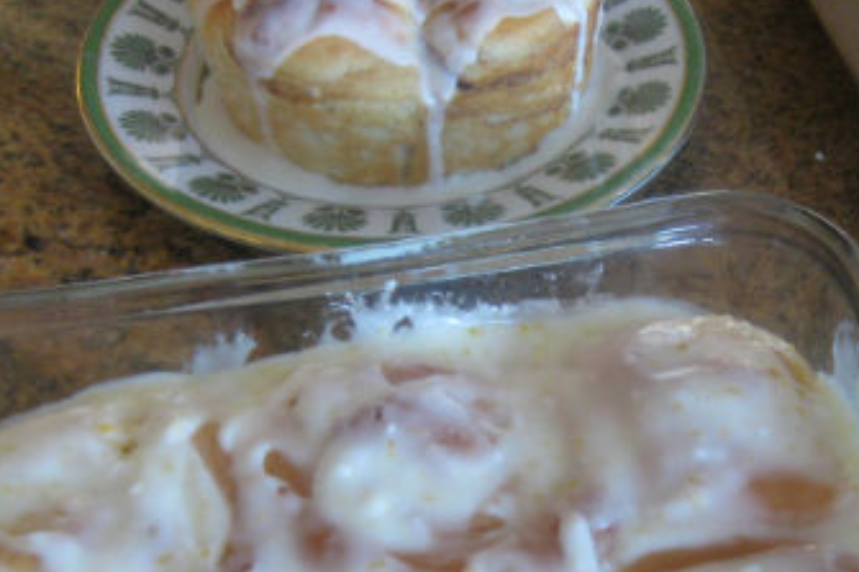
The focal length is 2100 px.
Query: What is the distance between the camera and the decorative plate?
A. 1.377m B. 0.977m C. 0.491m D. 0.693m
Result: C
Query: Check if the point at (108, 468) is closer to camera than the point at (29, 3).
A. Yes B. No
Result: A
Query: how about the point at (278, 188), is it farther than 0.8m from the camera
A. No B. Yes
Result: A
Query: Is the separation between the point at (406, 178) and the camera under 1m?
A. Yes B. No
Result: A
